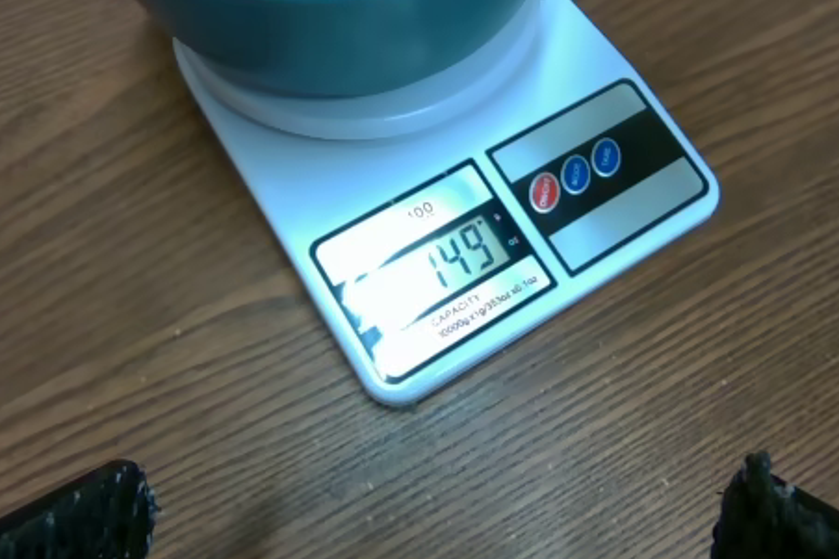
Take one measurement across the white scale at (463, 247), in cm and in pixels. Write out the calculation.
True span: about 15.0 cm
Edge pixels: (275, 234), (606, 38)
Span in pixels = sqrt((606 - 275)^2 + (234 - 38)^2) = 385 px
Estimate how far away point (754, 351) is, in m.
0.218
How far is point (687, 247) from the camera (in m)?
0.233
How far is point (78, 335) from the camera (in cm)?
21.2
